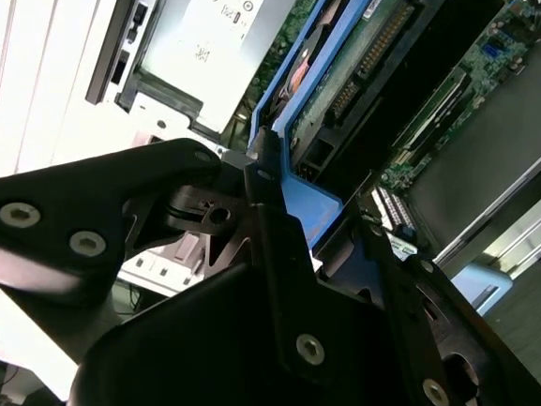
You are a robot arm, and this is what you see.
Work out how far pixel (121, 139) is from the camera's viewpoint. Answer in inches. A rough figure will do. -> Roughly 19 in.
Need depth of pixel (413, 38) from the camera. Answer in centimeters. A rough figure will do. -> Roughly 12 cm.
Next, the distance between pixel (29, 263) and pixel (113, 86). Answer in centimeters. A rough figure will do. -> Roughly 24 cm.
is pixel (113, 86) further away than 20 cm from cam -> Yep.
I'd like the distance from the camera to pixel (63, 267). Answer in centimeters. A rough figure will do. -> Roughly 7 cm.
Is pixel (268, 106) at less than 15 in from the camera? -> Yep.
